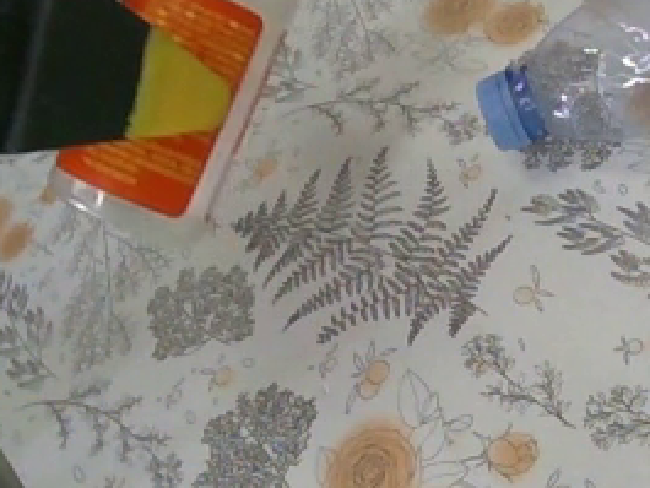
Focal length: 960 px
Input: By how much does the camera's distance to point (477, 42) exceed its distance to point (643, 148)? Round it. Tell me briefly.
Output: The gap is 0.09 m.
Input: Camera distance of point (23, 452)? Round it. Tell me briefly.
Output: That's 0.48 m.
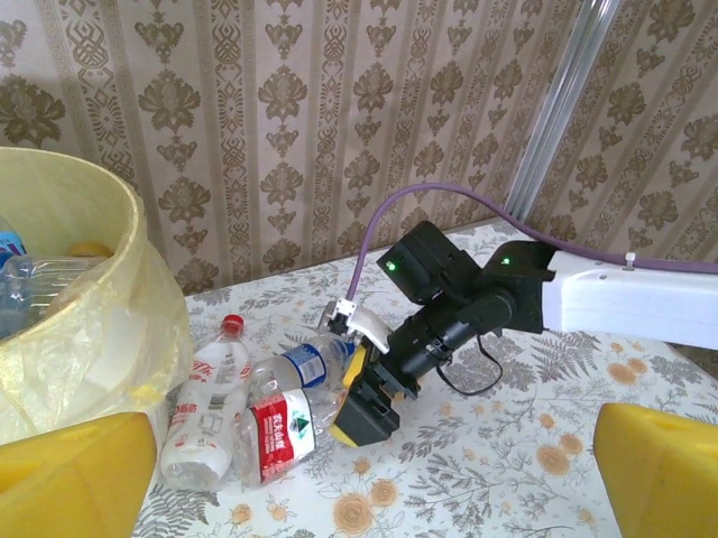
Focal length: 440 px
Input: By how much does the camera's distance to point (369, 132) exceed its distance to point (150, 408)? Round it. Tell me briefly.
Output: The gap is 0.36 m.
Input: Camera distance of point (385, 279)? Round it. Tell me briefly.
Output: That's 0.76 m.
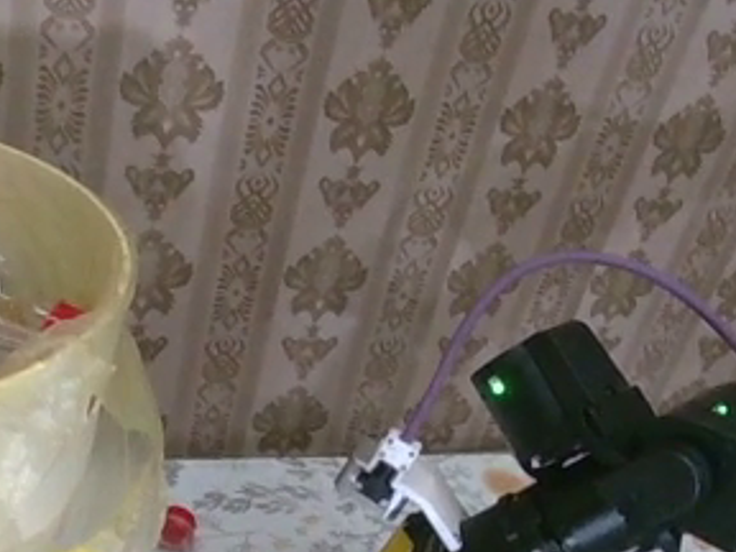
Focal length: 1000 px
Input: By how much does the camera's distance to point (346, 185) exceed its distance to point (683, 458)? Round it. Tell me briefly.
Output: The gap is 0.26 m.
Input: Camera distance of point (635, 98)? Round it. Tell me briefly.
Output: That's 0.80 m.
